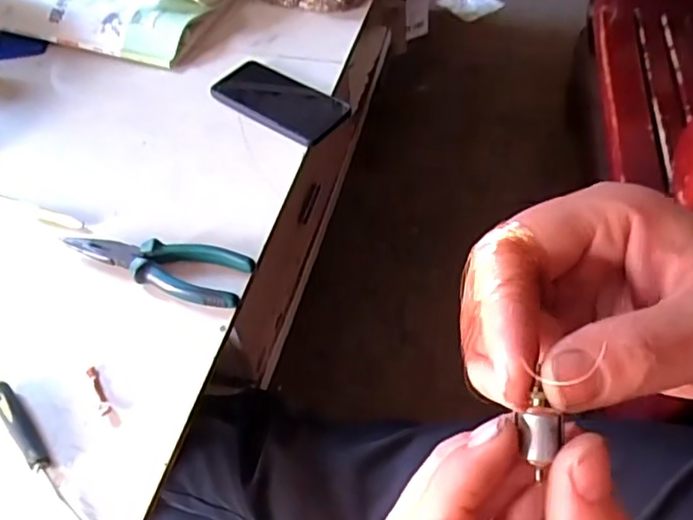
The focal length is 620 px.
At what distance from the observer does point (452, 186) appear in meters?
1.155

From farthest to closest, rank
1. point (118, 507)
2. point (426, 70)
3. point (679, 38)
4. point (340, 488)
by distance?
point (426, 70) > point (679, 38) > point (340, 488) > point (118, 507)

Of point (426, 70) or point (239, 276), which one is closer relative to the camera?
point (239, 276)

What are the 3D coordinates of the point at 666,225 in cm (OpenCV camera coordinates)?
(9.8, -1.0, 18.9)

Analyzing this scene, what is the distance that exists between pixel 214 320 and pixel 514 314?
15.53 inches

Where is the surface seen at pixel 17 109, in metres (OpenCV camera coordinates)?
(-0.373, -0.171, 0.704)

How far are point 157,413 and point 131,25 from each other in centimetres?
48.9

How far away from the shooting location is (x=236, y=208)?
60.7 centimetres

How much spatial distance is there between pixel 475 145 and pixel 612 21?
31.8 cm

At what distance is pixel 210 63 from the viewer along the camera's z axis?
2.409 feet

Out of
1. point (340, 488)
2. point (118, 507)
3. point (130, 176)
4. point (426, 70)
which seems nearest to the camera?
point (118, 507)

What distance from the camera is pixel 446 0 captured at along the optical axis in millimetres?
1496

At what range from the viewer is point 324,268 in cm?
103.4

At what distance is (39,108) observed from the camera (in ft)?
2.316

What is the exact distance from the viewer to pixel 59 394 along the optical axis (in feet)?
1.608

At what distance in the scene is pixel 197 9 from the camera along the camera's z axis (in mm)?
762

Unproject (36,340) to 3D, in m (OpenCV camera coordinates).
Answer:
(-0.262, 0.068, 0.524)

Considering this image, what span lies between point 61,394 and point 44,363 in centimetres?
3.5

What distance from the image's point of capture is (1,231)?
595 millimetres

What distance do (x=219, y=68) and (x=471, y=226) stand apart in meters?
0.567

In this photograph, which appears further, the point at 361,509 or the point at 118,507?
the point at 361,509

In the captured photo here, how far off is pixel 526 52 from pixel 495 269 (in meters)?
1.451
